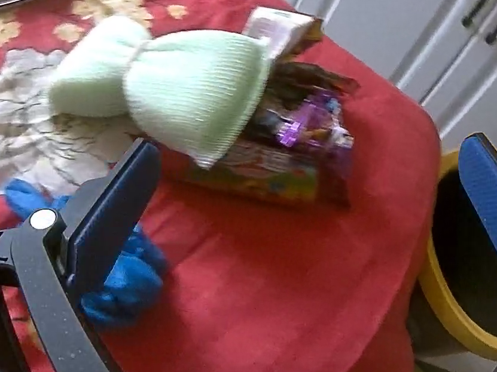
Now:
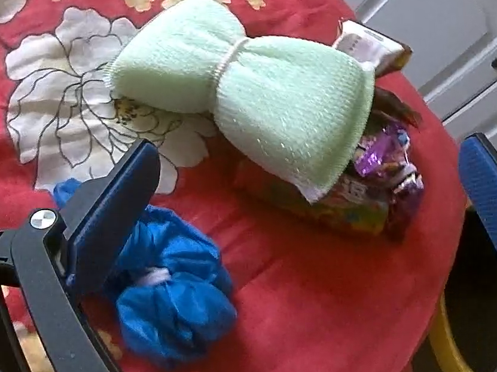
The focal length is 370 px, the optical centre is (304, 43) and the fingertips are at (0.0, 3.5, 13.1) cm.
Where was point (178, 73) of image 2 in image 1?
[92, 81]
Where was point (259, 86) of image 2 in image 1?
[157, 76]
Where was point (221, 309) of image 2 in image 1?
[143, 277]
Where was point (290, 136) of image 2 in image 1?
[183, 114]
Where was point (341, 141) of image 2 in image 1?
[231, 110]
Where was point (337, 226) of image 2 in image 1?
[267, 197]
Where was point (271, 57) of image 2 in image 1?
[167, 50]
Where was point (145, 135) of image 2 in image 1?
[80, 141]
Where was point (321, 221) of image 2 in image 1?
[250, 194]
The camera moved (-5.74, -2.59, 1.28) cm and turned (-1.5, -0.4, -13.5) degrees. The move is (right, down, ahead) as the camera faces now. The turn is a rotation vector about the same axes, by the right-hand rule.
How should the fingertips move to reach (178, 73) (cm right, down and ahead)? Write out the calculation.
In image 1: (92, 81)
Lens distortion: too large to triangulate
Estimated depth ~ 16.6 cm
Right of the camera ~ -5.9 cm
Down from the camera ~ 1.4 cm
From the fingertips = (right, down, depth) - fingertips = (-5.9, 1.4, 16.6) - (0.0, 3.5, 13.1) = (-5.9, -2.1, 3.5) cm
Between the fingers? no
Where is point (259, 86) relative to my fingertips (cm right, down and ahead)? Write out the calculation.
In image 1: (157, 76)
Lens distortion: too large to triangulate
Estimated depth ~ 16.5 cm
Right of the camera = (x - centre x) * depth / focal length = (259 - 304) * 16.5 / 370 = -2.0 cm
Down from the camera = (y - centre y) * depth / focal length = (86 - 43) * 16.5 / 370 = 1.9 cm
From the fingertips = (right, down, depth) - fingertips = (-2.0, 1.9, 16.5) - (0.0, 3.5, 13.1) = (-2.0, -1.6, 3.4) cm
Between the fingers? no
